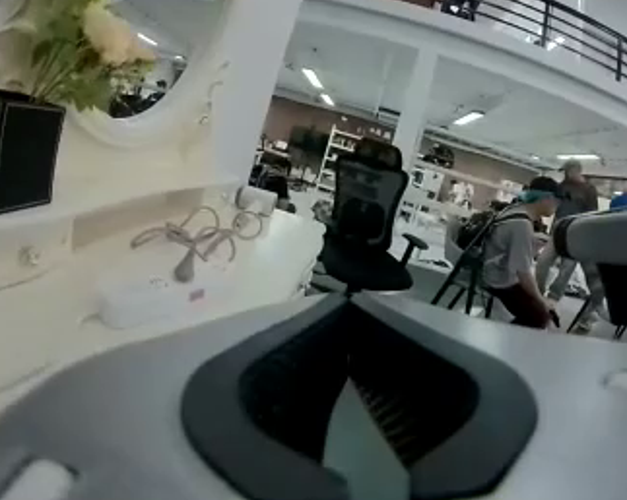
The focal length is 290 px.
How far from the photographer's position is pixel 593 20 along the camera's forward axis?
2.10 m

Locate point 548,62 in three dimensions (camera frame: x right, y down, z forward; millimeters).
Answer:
(2793, -2021, 2293)

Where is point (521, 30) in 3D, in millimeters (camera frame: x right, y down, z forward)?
(2607, -2575, 2368)

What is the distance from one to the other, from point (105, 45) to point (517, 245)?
2.07 m

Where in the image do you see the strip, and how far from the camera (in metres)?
(144, 297), 0.375 metres

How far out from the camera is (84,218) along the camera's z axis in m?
0.39

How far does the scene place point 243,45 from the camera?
2.570 feet

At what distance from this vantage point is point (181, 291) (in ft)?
1.32

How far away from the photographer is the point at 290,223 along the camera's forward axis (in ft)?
3.04

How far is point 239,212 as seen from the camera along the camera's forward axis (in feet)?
2.80

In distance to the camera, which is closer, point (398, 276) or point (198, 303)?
point (198, 303)

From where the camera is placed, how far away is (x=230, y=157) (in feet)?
3.56

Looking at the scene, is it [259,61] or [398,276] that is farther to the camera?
[398,276]

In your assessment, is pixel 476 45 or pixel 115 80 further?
pixel 476 45

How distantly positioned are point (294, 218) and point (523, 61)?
11.430 ft

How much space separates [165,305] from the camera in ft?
1.25

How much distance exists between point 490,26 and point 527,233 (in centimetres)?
299.1

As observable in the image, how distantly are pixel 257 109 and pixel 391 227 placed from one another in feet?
4.07

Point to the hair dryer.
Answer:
[253,200]
